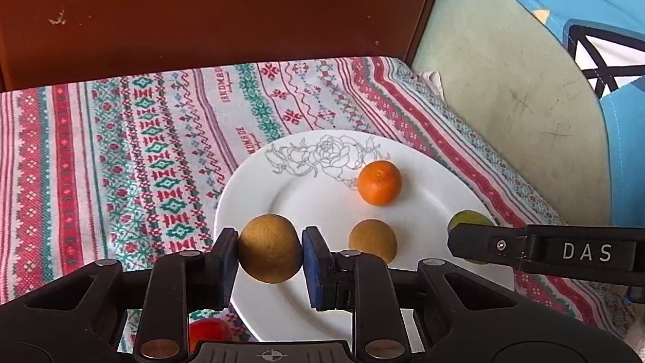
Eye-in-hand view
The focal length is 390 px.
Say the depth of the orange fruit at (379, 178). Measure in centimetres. approx. 25.0 centimetres
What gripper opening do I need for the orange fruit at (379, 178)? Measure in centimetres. approx. 3.1 centimetres
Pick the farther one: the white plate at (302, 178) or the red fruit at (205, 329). the white plate
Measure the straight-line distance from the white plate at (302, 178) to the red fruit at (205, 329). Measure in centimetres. approx. 13.1 centimetres
